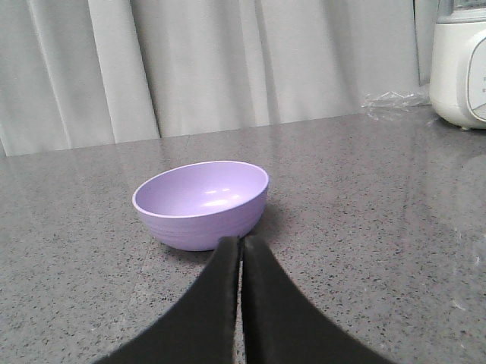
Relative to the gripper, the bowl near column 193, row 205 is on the left.
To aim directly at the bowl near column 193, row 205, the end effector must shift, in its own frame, down.
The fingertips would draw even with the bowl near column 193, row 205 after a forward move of 27.9 cm.
